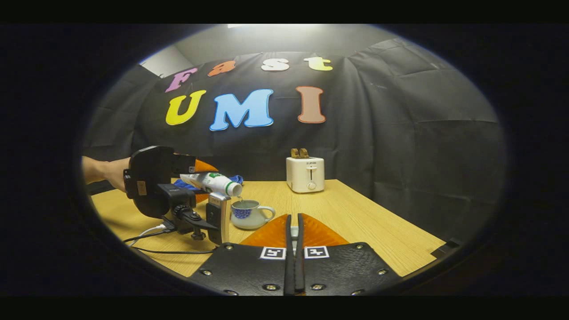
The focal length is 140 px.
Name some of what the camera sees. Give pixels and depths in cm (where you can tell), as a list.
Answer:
- teapot lid (293,232)
- wooden table (364,222): 26.8 cm
- white toaster (306,174): 50.8 cm
- tilted bottle (213,182)
- cable (135,239)

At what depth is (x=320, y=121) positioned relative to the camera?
679mm

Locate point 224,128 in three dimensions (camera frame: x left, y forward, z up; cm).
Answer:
(34.5, 67.8, 27.7)

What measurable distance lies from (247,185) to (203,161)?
1.158 ft

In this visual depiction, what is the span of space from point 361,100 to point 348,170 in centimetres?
50.9

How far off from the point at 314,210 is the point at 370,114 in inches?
27.17

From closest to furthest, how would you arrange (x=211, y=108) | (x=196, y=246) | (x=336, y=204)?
(x=196, y=246) < (x=336, y=204) < (x=211, y=108)

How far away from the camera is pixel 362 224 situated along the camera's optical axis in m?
0.263

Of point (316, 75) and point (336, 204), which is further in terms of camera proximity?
point (316, 75)

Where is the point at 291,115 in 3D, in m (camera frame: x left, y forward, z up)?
(-0.038, 0.670, 0.340)

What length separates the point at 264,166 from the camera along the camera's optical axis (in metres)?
0.728

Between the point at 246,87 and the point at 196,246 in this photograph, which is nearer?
the point at 196,246

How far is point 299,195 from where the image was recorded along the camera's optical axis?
0.509 metres

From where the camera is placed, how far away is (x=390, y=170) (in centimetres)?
52.8

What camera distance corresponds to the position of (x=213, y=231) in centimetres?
14.3

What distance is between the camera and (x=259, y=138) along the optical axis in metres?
0.694

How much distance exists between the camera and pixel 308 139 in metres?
0.700

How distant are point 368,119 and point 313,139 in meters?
0.373
